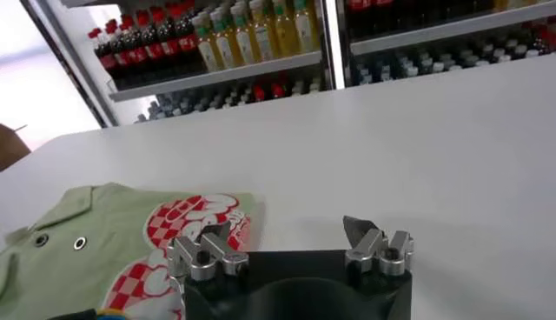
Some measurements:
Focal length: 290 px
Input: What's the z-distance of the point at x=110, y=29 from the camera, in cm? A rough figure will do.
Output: approximately 108 cm
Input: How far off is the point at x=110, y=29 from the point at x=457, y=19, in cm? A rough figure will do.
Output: approximately 121 cm
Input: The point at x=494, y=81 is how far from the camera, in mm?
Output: approximately 412 mm
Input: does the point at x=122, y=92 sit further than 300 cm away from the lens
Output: no
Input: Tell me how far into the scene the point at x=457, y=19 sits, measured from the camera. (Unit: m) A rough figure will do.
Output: approximately 0.88 m
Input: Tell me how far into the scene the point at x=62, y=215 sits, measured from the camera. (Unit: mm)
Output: approximately 383 mm
